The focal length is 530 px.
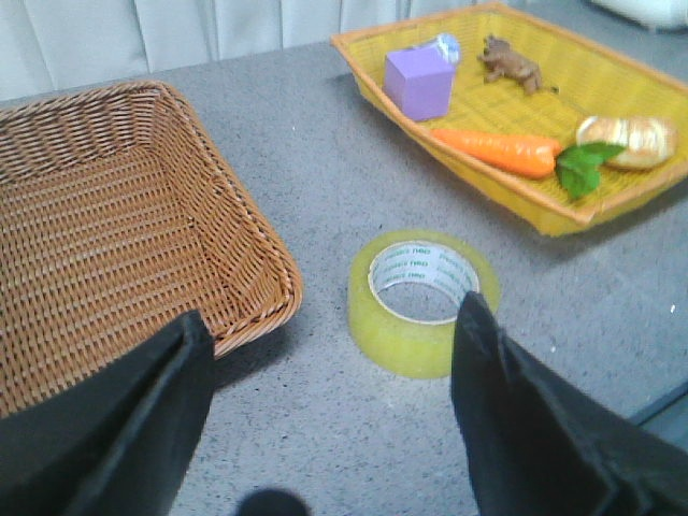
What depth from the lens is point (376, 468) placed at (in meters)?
0.34

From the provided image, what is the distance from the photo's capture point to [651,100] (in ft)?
1.92

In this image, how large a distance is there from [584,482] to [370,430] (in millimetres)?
303

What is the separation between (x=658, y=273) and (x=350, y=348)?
28.1 cm

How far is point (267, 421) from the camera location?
1.170 feet

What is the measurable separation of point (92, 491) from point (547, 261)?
17.87 inches

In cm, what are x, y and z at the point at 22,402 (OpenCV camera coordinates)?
(-21.2, 11.0, 34.8)

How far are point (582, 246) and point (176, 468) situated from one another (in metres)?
0.46

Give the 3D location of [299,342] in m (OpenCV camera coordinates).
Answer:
(-0.035, 0.083, 0.402)

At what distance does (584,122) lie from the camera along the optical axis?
557 millimetres

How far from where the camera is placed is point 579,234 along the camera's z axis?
0.50m

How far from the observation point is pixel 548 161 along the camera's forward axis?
508 millimetres

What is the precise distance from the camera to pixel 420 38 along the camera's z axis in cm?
68.4

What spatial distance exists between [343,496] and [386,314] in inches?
4.56

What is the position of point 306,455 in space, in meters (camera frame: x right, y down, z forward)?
(-0.024, 0.143, 0.342)

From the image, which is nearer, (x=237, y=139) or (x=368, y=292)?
(x=368, y=292)

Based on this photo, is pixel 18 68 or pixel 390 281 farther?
pixel 18 68

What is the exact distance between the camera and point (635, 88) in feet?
1.96

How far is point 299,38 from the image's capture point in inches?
30.16

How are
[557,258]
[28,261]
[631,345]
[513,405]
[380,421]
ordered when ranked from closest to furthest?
[513,405]
[380,421]
[631,345]
[28,261]
[557,258]

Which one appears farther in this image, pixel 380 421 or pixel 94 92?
pixel 94 92

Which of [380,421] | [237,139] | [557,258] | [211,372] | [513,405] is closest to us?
[513,405]

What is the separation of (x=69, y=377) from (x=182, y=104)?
269 millimetres
